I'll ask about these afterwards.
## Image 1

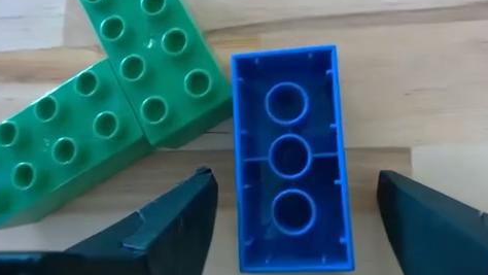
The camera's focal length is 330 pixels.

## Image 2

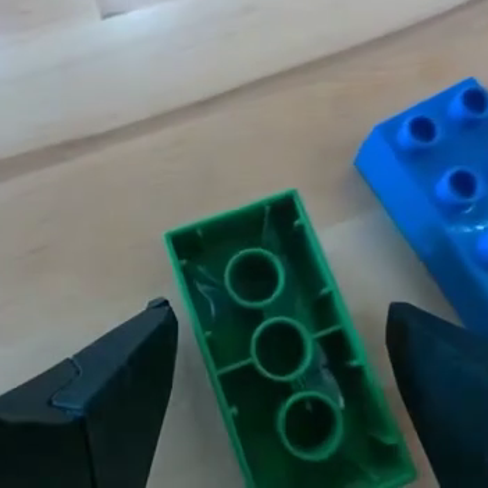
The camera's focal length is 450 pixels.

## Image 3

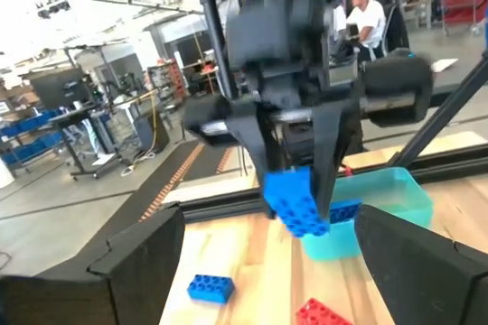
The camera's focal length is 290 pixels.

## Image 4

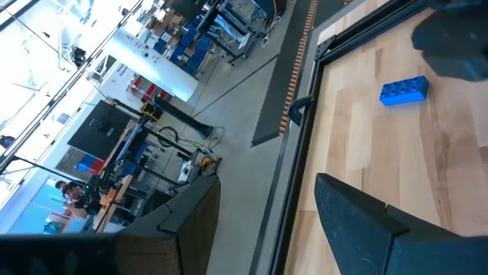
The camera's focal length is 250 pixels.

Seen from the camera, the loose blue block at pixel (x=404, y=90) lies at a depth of 38.6 centimeters.
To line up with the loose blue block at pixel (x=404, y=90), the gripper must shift right.
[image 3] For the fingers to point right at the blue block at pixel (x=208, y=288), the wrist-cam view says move down.
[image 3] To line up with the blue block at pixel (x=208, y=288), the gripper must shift left.
